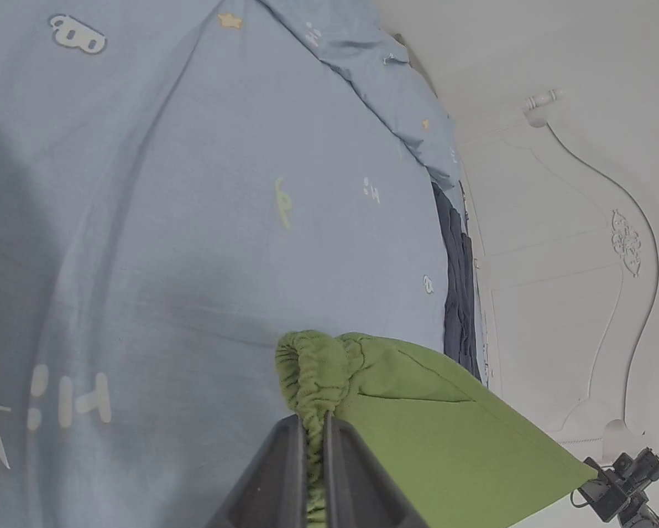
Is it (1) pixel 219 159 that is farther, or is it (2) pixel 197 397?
(1) pixel 219 159

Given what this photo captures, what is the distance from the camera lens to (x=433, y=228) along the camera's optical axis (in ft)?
2.153

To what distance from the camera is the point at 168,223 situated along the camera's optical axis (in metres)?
0.174

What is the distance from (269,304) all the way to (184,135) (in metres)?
0.151

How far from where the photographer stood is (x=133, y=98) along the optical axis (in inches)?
6.46

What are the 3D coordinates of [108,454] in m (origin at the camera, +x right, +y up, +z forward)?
(-0.119, -0.103, 0.110)

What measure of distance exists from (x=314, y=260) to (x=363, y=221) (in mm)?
133

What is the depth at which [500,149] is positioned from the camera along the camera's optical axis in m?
1.073

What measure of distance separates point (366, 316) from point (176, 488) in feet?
0.858

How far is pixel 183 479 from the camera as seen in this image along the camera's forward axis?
0.452 feet

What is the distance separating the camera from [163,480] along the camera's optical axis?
129 millimetres

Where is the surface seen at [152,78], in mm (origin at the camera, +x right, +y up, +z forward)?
(-137, 148, 178)

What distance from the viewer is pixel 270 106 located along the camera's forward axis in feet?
0.950

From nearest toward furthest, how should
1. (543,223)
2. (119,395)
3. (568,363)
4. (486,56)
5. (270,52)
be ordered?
(119,395) → (270,52) → (568,363) → (543,223) → (486,56)

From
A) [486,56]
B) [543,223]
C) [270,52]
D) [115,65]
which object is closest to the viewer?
[115,65]

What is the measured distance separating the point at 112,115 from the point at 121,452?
0.695 feet

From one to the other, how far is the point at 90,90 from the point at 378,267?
365 mm

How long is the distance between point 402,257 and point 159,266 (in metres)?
0.384

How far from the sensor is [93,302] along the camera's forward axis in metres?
0.126

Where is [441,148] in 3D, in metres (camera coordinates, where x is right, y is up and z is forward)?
(0.309, 0.316, 0.734)

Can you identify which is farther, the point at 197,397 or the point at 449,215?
the point at 449,215

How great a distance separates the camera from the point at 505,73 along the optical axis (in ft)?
3.893

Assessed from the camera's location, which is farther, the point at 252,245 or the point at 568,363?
the point at 568,363
